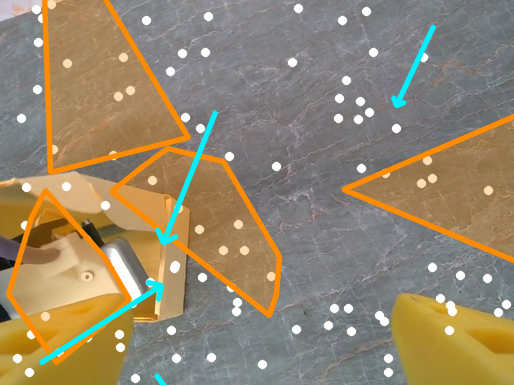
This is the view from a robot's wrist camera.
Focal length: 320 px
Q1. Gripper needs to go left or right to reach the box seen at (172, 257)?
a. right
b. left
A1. b

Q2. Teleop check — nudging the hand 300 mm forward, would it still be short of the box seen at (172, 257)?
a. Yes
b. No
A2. b

